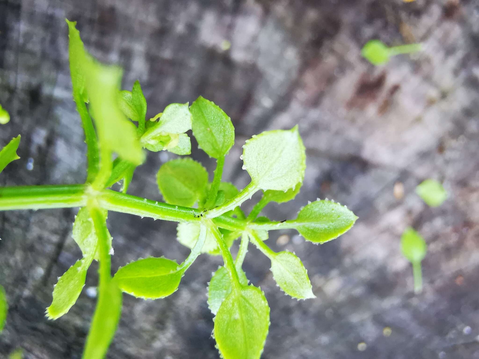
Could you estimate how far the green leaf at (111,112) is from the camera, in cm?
5.0 cm from the camera.
